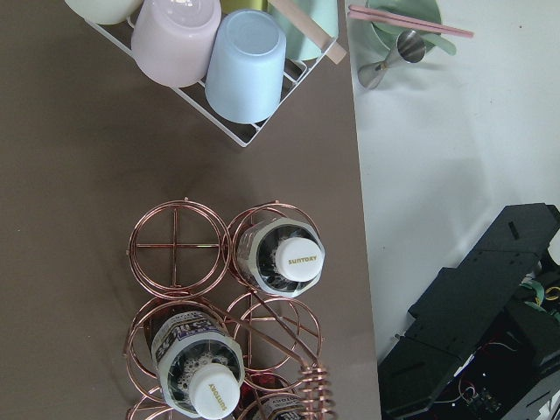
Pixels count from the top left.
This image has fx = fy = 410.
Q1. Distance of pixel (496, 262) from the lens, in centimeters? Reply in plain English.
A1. Pixel (496, 262) has a depth from the camera of 59 centimeters.

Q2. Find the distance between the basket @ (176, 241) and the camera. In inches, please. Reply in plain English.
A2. The estimated depth of the basket @ (176, 241) from the camera is 18 inches.

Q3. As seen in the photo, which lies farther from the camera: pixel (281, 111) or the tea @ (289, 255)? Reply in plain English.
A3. In this photo, of pixel (281, 111) and the tea @ (289, 255), the more distant one is pixel (281, 111).

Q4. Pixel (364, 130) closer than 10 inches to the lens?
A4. no

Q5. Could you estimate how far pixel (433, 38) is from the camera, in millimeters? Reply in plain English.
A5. Pixel (433, 38) appears at a camera distance of 634 millimeters.

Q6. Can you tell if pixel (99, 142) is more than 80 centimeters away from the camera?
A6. no

